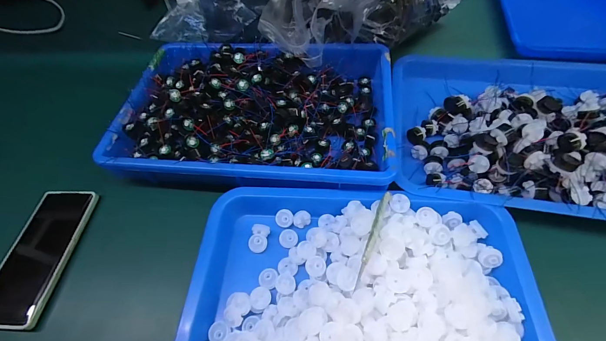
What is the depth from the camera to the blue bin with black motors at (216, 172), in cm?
40.3
